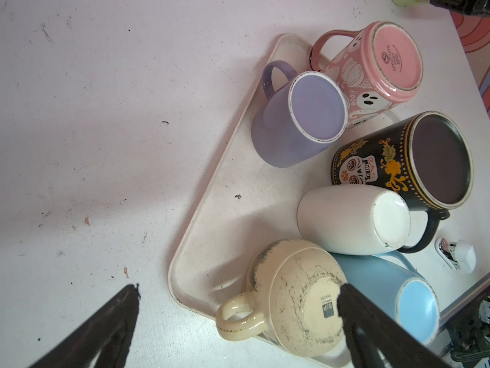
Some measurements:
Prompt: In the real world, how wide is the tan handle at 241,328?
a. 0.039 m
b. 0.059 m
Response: a.

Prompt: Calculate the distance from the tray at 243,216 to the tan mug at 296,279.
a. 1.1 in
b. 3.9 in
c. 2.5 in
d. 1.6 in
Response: b.

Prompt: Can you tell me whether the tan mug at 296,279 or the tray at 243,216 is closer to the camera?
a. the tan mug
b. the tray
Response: a.

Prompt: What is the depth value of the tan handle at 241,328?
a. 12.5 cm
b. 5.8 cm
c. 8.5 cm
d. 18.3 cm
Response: d.

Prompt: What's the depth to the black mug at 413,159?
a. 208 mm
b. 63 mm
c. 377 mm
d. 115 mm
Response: a.

